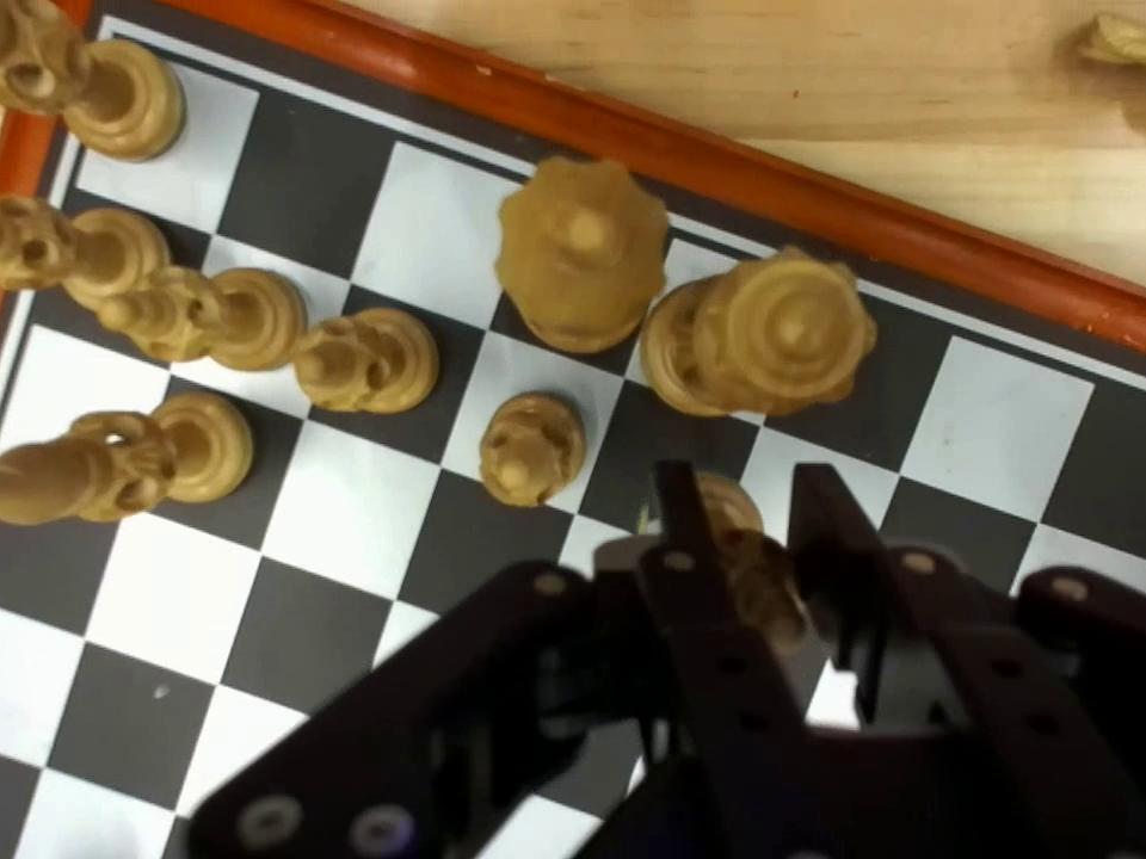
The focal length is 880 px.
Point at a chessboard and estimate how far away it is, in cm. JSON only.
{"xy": [1076, 425], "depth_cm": 23.5}
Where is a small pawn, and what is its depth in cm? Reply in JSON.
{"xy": [94, 254], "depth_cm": 21.8}
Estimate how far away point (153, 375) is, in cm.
24.1
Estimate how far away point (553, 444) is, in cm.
20.4
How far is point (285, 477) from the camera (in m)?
0.243
